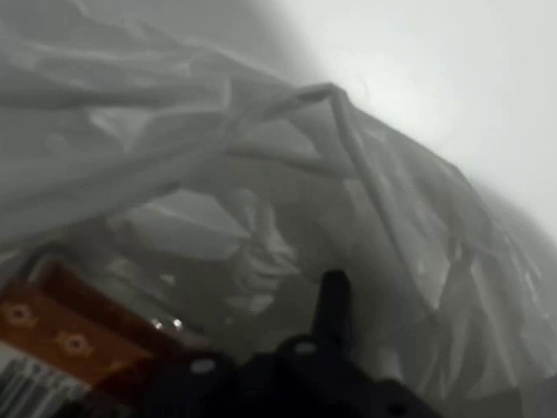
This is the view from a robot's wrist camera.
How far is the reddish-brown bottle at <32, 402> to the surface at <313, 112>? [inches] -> 4 inches
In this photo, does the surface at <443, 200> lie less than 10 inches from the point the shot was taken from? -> yep
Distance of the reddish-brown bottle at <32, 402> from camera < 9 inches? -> yep
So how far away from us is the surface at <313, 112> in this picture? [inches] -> 7 inches
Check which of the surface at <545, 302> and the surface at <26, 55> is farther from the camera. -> the surface at <545, 302>
